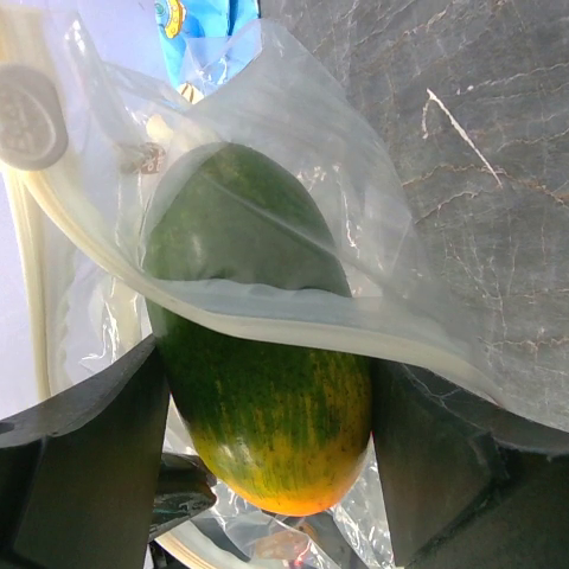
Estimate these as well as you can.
i need the depth for the green-and-orange mango located at (251,356)
Use inches. Just the number. Answer: 4.5
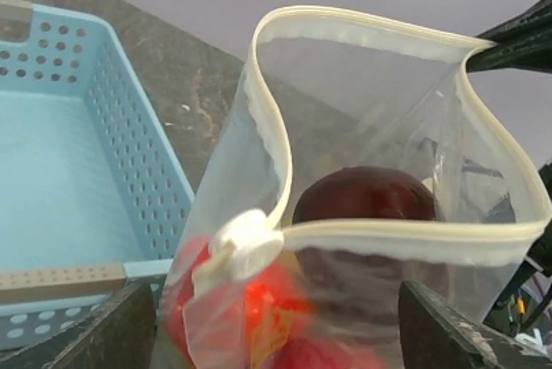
i need the depth for the whitish zipper located at (278,135)
Use inches. Just the number. Answer: 5.9
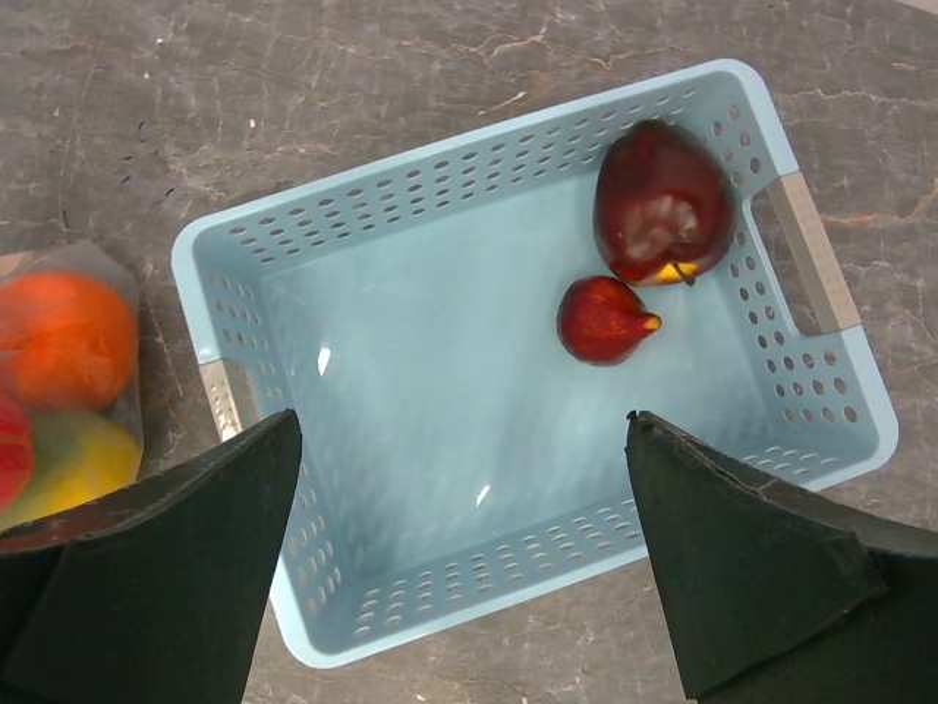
i need the depth for the basket located at (484,135)
Use inches. Just the number. Answer: 10.5
